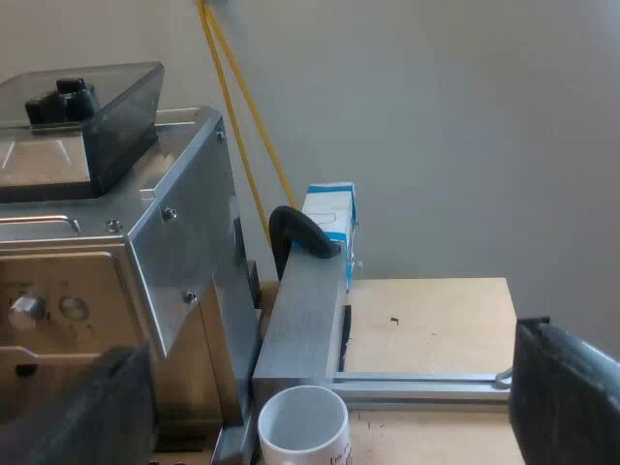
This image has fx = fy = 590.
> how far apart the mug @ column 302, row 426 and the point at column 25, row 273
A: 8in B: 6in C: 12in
C
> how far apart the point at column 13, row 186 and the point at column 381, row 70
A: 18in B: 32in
B
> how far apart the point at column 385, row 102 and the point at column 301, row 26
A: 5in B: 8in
B
